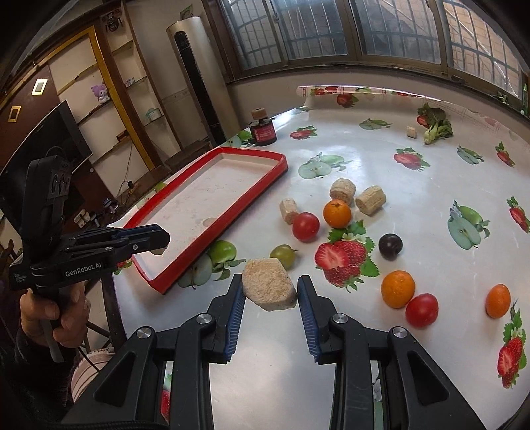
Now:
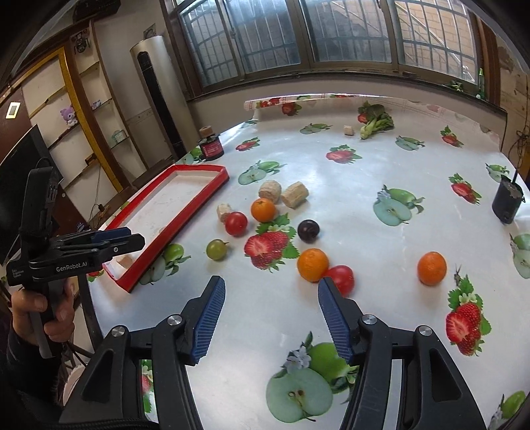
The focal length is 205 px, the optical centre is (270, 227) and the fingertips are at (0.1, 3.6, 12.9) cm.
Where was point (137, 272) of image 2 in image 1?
[175, 271]
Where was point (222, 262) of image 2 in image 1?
[288, 272]
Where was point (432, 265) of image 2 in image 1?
[502, 299]
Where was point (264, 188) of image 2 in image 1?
[339, 188]
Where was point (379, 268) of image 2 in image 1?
[452, 295]
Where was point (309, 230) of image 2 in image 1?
[394, 247]
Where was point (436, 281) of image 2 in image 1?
[501, 315]
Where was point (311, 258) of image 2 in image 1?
[402, 283]
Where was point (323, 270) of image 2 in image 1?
[410, 297]
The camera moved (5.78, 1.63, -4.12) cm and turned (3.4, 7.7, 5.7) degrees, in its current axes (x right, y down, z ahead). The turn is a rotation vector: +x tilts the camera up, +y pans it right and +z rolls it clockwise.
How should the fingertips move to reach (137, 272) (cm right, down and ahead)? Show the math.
In image 1: (175, 271)
Lens distortion: too large to triangulate
Estimated depth ≈ 25.7 cm
Right of the camera ≈ -20.2 cm
Down from the camera ≈ 6.7 cm
Offset = (right, down, depth) − fingertips = (-20.2, 6.7, 25.7) − (0.1, 3.6, 12.9) = (-20.3, 3.1, 12.8) cm
If I closed now, would that point be between the fingertips? no
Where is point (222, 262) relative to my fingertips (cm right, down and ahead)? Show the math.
In image 1: (288, 272)
Lens distortion: small
With the camera's turn undone = (288, 272) rotated by (-3.4, -7.7, -5.7) degrees = (266, 284)
Shift in x = 266 − 222 = 44 px
Pixels from centre = 266 − 270 = -4 px
Depth = (focal length × move right − pixels from centre × move ahead) / shift = (205 × 5.78 − (-4) × (-4.12)) / 44 = (1184.9 − 16.48) / 44 = 1168.42 / 44 = 26.6 cm
Right of the camera ≈ -6.4 cm
Down from the camera ≈ 4.6 cm
Offset = (right, down, depth) − fingertips = (-6.4, 4.6, 26.6) − (0.1, 3.6, 12.9) = (-6.5, 1.0, 13.7) cm
If I closed now, would that point be between the fingertips? no
